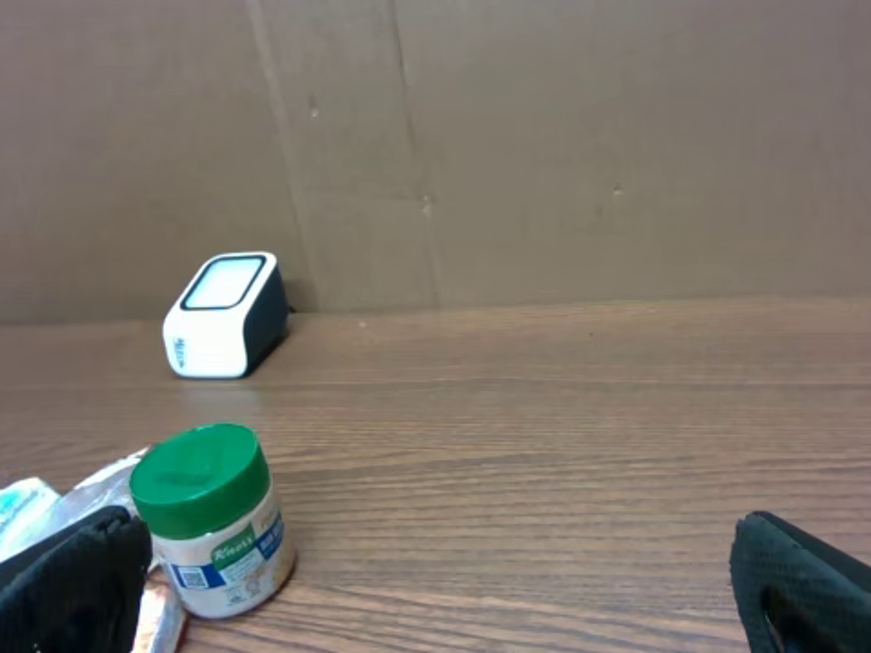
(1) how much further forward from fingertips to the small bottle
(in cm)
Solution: 14.9 centimeters.
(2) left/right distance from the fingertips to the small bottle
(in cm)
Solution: Left: 11.9 centimeters.
